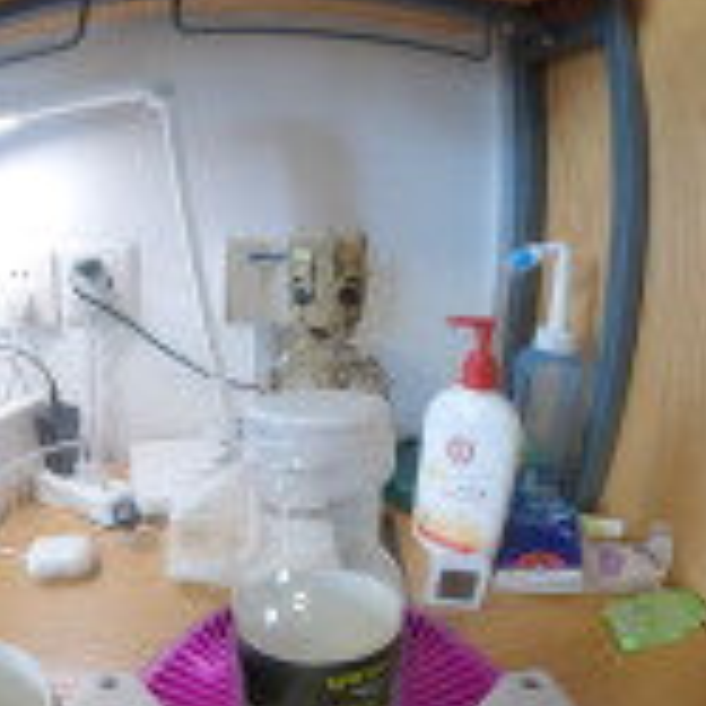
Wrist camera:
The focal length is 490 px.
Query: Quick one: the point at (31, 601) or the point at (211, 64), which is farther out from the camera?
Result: the point at (211, 64)
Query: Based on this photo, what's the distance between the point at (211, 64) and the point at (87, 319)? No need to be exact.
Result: 31 centimeters
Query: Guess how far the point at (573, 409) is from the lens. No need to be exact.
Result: 42 centimeters
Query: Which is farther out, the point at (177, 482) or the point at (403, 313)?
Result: the point at (403, 313)
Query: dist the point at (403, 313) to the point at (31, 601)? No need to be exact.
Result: 48 centimeters
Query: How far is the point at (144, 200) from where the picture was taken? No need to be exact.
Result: 47 centimeters
